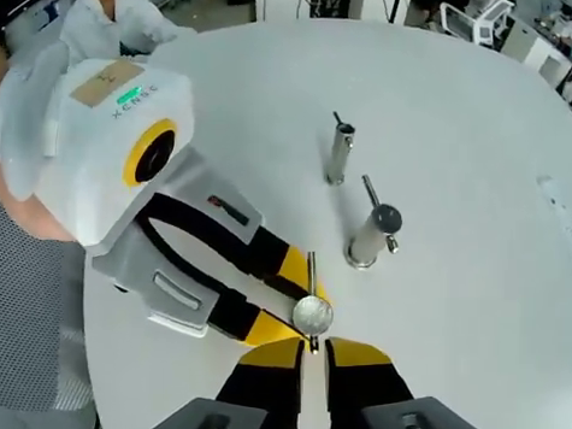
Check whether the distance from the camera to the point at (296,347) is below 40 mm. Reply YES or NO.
NO
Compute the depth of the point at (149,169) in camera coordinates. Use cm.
Roughly 8 cm
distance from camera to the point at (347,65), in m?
Roughly 0.32 m
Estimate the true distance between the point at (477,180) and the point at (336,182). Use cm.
Roughly 17 cm
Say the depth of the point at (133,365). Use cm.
Roughly 15 cm
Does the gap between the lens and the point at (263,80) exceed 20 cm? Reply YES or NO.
YES
